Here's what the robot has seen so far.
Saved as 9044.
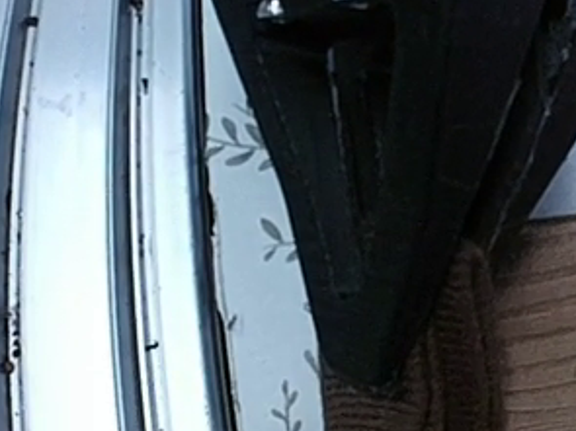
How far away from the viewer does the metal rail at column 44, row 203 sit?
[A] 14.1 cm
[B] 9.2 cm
A
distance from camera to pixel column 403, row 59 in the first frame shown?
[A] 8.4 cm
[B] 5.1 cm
A
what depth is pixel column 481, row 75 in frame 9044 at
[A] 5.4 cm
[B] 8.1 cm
B
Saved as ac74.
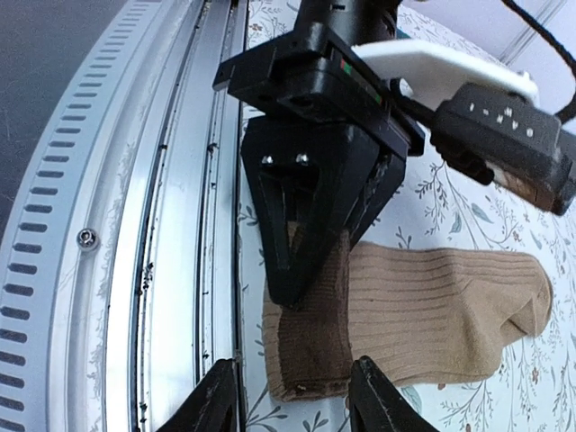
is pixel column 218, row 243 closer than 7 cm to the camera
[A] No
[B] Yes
A
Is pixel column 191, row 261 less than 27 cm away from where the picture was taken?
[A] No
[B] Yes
B
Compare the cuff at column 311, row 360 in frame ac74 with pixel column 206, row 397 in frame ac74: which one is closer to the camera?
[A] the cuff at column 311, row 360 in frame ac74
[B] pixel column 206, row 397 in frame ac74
B
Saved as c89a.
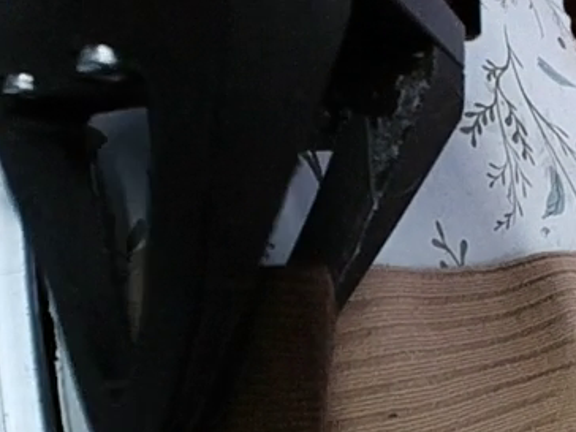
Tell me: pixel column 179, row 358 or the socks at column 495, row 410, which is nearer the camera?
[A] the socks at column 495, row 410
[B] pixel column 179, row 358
B
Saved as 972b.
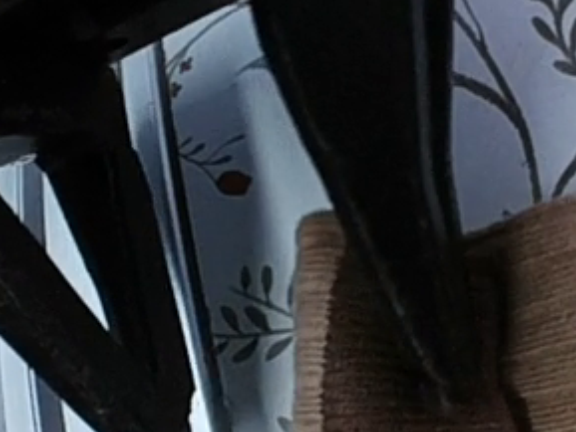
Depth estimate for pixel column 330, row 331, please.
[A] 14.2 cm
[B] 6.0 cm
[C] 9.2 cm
C
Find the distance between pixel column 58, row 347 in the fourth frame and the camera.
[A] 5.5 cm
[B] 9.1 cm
B
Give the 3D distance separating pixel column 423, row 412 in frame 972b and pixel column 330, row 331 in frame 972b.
1.7 cm
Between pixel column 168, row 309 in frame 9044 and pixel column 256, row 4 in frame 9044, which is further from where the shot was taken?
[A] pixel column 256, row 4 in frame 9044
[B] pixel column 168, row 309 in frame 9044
B
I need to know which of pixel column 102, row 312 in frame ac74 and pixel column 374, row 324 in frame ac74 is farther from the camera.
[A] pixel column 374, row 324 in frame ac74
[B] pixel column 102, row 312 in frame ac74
A
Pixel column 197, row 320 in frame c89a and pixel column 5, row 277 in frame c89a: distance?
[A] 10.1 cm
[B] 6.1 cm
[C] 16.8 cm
B
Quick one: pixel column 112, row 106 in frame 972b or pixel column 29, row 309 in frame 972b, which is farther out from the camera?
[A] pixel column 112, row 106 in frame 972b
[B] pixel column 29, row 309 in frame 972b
A
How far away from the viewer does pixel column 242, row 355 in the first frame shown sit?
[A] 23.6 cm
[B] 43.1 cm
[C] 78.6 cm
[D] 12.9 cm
D
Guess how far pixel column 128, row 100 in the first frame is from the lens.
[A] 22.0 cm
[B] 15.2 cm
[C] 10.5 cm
B
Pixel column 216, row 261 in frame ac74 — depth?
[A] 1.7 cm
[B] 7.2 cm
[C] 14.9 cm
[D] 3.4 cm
C
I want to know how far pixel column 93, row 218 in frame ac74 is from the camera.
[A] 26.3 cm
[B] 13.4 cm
B
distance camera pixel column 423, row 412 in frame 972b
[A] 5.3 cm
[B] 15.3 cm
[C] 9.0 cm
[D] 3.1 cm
C
